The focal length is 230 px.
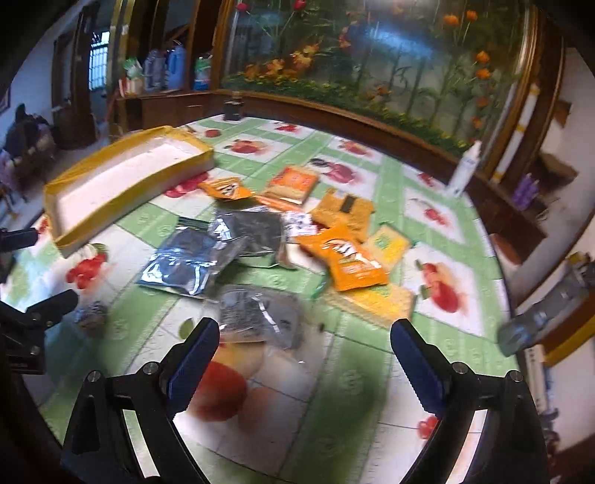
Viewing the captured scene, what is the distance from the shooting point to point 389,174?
0.478m

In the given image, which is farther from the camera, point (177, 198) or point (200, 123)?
point (200, 123)

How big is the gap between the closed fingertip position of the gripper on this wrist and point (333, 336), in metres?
0.076

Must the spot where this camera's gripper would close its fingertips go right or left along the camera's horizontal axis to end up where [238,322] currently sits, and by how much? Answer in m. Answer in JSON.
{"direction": "left", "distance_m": 0.044}

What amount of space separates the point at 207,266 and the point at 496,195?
147.6cm

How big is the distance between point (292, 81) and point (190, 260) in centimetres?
134.2

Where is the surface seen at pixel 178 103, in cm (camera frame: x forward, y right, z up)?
(108.0, -81.5, 99.5)

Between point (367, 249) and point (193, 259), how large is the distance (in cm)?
18.2

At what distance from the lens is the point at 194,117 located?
1206 millimetres

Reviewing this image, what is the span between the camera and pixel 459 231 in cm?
38.1

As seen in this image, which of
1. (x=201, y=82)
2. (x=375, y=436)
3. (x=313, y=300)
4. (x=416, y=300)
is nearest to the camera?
(x=375, y=436)

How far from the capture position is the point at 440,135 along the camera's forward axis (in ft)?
3.291

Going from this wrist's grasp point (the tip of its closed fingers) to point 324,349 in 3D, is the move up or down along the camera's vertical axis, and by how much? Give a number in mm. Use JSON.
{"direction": "down", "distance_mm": 42}

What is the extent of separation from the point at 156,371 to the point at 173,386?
0.010m

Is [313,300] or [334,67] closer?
[313,300]

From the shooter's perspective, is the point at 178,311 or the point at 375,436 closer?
the point at 375,436

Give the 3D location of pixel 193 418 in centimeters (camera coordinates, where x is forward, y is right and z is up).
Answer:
(12.1, -8.0, -11.7)

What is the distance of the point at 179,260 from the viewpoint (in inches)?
6.79

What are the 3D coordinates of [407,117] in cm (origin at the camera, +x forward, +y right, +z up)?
(101.3, 57.6, 77.5)

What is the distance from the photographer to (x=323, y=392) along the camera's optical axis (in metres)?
0.157

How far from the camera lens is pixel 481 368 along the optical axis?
185 millimetres

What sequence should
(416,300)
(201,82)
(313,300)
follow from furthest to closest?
(201,82), (416,300), (313,300)

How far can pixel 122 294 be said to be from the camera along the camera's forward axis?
6.72 inches

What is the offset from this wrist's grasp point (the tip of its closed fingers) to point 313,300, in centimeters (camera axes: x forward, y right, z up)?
(8.6, 0.8, -0.5)

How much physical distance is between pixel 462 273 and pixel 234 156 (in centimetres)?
44.9

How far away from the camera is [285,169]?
34.2cm

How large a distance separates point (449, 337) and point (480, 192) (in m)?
1.305
